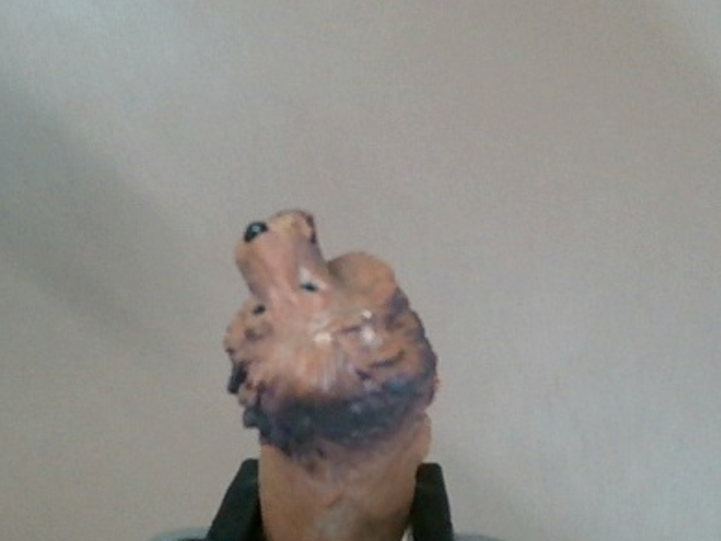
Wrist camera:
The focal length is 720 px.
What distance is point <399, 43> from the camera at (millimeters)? 425
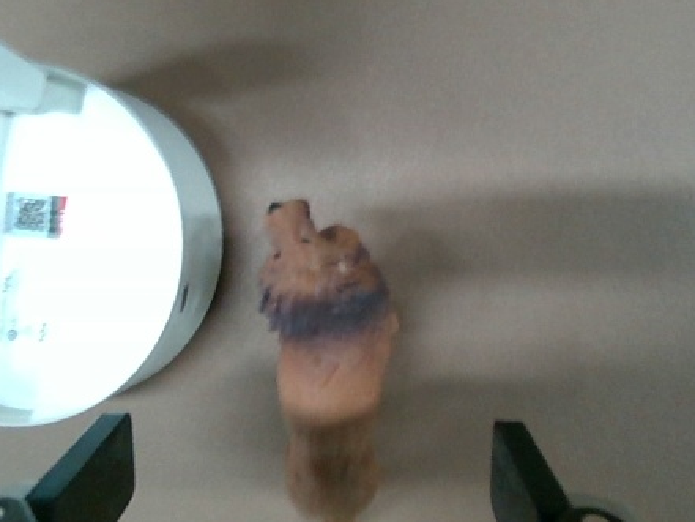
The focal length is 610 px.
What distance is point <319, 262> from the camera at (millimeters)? 145
